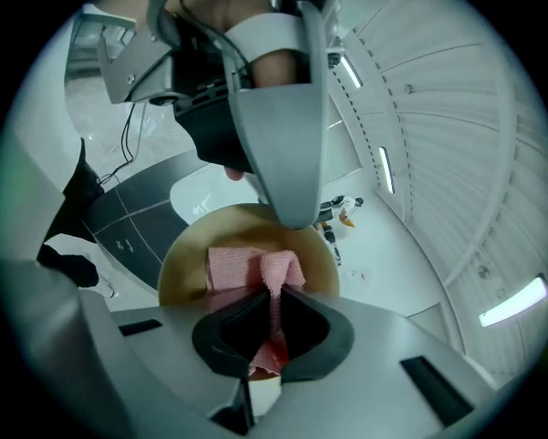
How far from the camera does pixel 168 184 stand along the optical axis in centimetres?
30.1

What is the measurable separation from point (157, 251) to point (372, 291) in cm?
350.7

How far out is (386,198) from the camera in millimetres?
3470

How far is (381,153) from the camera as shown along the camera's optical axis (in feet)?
6.769

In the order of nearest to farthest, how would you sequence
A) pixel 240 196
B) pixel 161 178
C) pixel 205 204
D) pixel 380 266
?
pixel 161 178
pixel 205 204
pixel 240 196
pixel 380 266

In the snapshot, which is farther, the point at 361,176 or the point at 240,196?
the point at 361,176

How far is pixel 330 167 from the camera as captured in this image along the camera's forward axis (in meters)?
4.030

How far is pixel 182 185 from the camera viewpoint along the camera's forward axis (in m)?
0.346

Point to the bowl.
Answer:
(181, 262)

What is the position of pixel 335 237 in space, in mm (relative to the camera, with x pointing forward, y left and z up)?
(3925, -1868, -562)

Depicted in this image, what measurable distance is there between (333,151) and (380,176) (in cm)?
176.8

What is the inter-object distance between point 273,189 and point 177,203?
1.225 feet

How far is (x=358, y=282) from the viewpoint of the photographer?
2.467 metres

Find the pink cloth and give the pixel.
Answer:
(258, 264)

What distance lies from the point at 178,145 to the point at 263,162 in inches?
79.79

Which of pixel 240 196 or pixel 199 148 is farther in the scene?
pixel 240 196

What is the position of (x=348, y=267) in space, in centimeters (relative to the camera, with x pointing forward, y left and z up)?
(302.0, -188.0, -124.2)

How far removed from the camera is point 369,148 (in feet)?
10.670

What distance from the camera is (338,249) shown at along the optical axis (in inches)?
141.19
